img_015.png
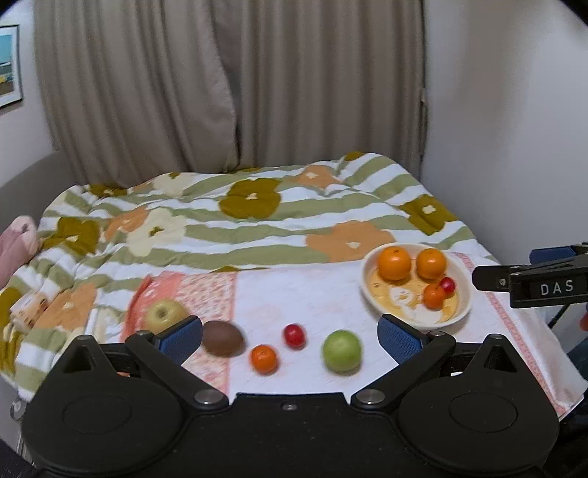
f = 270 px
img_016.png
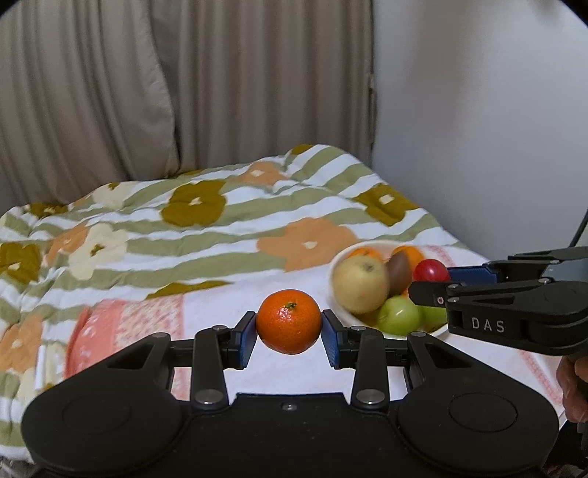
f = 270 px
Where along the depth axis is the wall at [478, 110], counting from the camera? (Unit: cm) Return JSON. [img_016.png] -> {"answer_cm": 69.6}
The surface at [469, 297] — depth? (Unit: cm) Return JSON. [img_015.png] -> {"answer_cm": 36.8}
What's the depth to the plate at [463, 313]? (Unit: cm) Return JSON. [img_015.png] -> {"answer_cm": 34.1}
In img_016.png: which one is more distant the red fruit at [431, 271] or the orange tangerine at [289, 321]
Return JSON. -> {"answer": "red fruit"}
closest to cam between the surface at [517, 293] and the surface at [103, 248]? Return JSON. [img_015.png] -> {"answer": "surface at [517, 293]"}
